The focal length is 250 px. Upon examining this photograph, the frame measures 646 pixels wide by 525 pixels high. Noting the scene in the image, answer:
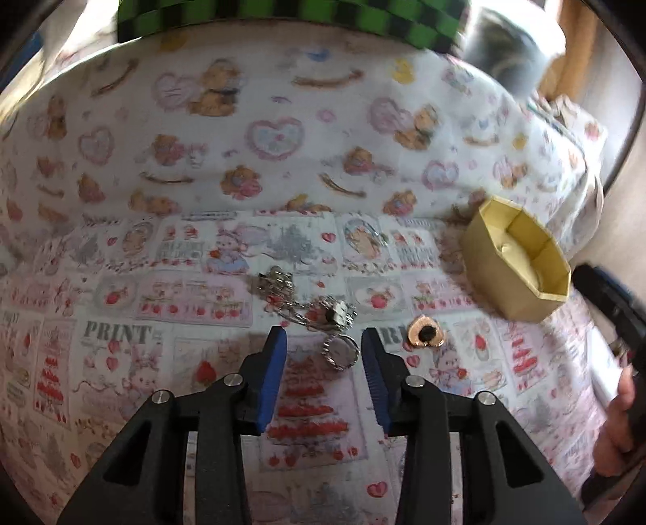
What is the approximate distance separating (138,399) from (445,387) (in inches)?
6.78

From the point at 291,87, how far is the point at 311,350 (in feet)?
0.485

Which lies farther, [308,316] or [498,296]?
[498,296]

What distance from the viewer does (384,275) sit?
0.169 m

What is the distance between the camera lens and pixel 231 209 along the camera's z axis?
178mm

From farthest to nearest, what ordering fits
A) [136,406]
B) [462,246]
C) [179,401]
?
[462,246]
[136,406]
[179,401]

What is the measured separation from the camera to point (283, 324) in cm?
13.5

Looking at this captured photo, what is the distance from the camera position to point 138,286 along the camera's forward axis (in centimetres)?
12.6

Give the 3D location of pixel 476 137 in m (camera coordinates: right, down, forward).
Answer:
(0.121, -0.104, 0.146)

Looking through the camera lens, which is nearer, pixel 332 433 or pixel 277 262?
pixel 332 433

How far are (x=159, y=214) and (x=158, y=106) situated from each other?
0.297 feet

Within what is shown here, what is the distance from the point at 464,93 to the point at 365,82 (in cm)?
7.3

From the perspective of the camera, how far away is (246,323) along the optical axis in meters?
0.130

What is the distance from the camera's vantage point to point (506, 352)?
14.4 centimetres

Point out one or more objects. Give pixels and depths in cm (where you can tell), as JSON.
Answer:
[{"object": "limp chain", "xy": [291, 299]}, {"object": "ring", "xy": [342, 352]}, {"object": "heart charm", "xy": [426, 334], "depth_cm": 14.2}]

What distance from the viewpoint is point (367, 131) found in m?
0.142

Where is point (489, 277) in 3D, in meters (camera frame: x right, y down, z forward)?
(0.135, 0.006, 0.166)

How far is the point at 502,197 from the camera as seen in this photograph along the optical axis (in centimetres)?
20.3
